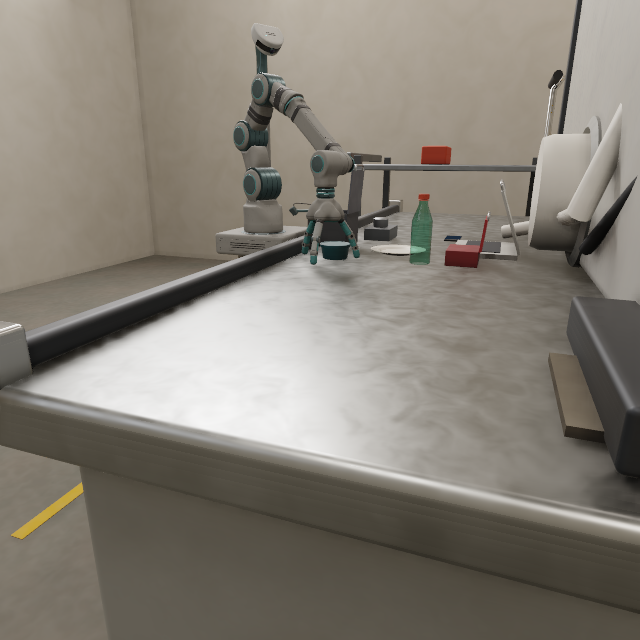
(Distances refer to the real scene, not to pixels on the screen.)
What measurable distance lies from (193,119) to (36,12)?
174.5 cm

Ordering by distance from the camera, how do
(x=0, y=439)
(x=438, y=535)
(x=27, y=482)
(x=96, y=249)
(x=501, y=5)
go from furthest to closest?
(x=96, y=249)
(x=501, y=5)
(x=27, y=482)
(x=0, y=439)
(x=438, y=535)

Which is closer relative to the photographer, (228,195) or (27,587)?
(27,587)

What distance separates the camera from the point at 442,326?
96.9 cm

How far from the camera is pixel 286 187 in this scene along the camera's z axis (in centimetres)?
561.0

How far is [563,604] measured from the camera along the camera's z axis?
0.528m

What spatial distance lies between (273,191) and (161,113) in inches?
191.22

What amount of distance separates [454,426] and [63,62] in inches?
226.93

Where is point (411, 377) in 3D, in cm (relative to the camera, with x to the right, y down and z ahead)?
(13.8, 8.7, 73.5)

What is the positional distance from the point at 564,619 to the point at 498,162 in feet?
16.009

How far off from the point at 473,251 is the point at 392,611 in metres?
1.144

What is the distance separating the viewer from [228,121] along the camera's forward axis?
18.450 feet

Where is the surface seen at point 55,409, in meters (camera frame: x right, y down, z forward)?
(-0.354, 0.120, 0.653)

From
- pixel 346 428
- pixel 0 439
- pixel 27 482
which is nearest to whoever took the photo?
pixel 346 428

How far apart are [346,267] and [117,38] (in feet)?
18.148

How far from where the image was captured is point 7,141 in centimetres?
442.9

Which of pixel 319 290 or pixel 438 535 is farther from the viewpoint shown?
pixel 319 290

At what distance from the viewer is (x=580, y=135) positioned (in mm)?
1455

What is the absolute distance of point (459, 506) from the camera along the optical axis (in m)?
0.482

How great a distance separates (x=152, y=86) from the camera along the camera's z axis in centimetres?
582.7

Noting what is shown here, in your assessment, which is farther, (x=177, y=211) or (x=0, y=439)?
(x=177, y=211)

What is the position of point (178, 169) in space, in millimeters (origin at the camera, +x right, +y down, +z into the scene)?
(-1749, -1860, 6024)

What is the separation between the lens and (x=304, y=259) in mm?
1646
